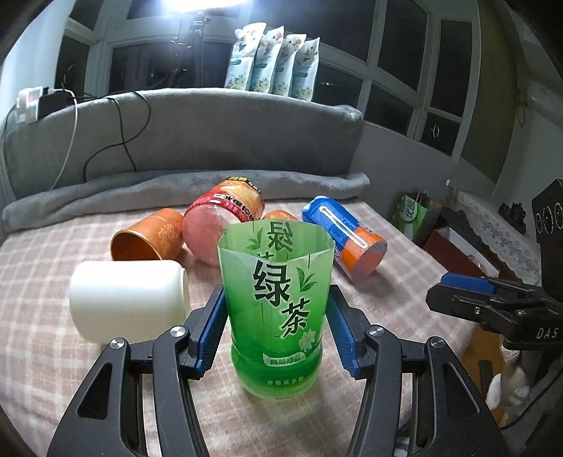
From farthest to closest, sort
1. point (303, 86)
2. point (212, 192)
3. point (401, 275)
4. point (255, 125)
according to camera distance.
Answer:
1. point (303, 86)
2. point (255, 125)
3. point (401, 275)
4. point (212, 192)

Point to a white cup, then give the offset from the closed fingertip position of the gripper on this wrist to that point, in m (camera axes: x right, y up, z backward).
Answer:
(128, 301), offset (-0.101, -0.011, 0.013)

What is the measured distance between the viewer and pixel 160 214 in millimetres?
220

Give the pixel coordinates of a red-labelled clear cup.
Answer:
(225,220)

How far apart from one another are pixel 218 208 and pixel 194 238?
0.157ft

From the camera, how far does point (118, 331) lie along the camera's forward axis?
11.3cm

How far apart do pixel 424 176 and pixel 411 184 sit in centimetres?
8.5

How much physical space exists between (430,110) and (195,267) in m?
2.127

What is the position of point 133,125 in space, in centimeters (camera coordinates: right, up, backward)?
(-24.1, 18.2, -26.9)

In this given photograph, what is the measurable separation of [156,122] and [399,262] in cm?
46.4

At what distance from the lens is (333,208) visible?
0.928ft

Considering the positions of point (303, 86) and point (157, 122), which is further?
point (303, 86)

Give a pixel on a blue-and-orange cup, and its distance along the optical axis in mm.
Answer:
(343, 239), 250 mm

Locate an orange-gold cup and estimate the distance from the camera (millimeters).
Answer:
(148, 234), 176 millimeters

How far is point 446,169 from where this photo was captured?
70.7cm

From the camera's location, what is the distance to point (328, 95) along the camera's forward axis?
44.57 inches

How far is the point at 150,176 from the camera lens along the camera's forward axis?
0.323 m

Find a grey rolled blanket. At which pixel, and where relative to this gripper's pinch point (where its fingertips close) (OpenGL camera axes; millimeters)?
(176,190), offset (-166, 107, -194)

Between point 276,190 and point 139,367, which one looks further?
point 276,190

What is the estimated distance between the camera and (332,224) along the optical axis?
0.269 metres

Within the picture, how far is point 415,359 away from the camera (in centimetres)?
6.2

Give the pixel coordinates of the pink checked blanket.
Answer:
[35, 334]

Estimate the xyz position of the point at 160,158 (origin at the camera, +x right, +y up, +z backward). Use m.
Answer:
(-0.206, 0.134, -0.327)
